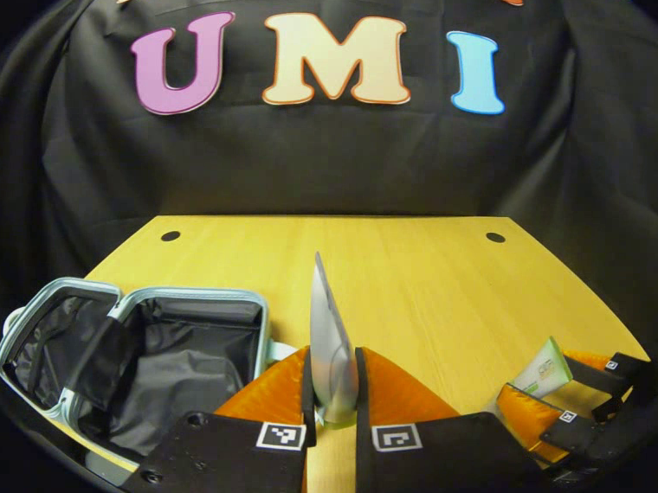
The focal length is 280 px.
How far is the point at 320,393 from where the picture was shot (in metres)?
0.095

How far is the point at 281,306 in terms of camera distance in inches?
17.06

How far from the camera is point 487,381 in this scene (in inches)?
11.48

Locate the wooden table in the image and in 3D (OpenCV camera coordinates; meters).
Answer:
[411,284], at (0.151, 0.079, 0.487)

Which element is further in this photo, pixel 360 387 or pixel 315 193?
pixel 315 193

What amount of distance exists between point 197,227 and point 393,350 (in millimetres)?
582

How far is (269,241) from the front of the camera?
24.13 inches

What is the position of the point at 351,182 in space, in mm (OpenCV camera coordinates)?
(57, -183, 672)

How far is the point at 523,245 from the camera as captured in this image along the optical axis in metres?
0.596

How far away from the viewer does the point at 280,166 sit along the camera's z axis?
2.113 feet

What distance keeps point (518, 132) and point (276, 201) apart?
70.1cm

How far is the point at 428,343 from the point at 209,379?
1.002ft

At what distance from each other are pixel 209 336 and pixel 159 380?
11.0 cm

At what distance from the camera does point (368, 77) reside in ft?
1.650

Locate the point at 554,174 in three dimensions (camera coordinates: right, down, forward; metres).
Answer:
(0.673, -0.241, 0.598)

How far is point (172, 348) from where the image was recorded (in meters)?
0.326

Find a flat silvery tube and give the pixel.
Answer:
(330, 353)

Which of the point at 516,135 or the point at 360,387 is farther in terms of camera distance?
the point at 516,135

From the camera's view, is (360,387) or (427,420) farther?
(360,387)

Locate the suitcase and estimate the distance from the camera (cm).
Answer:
[134, 361], 28.9 cm
